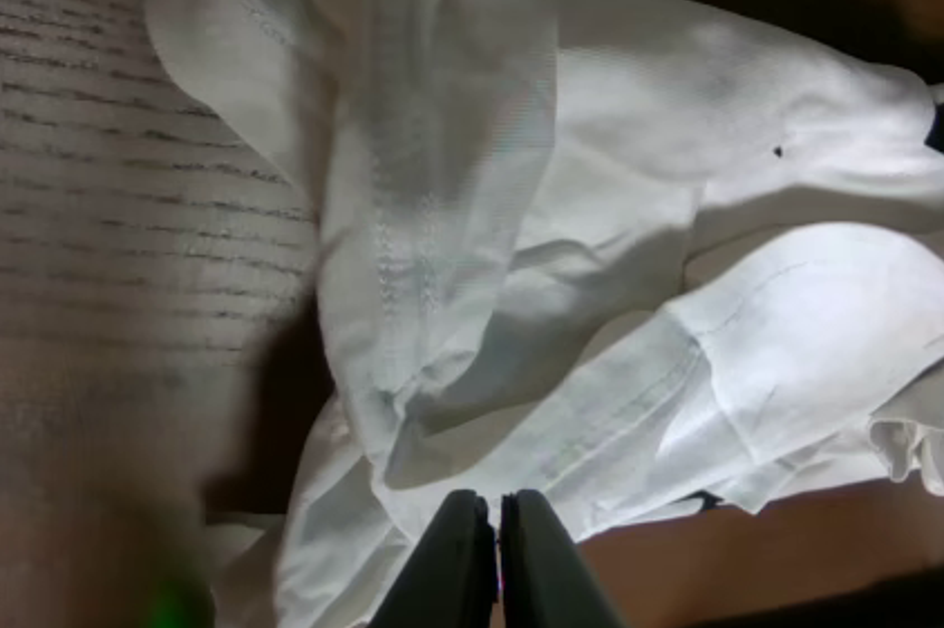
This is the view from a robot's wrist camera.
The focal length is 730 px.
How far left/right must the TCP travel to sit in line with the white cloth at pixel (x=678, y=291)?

4.2 centimetres right.

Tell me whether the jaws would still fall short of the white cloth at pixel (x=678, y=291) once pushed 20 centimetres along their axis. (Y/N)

N.

